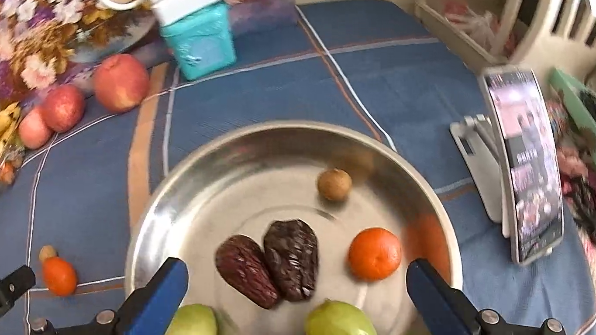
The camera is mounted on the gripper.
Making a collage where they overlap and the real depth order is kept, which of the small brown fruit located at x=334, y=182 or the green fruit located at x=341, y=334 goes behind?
the small brown fruit

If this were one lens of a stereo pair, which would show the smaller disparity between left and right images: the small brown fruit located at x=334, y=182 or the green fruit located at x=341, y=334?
the small brown fruit

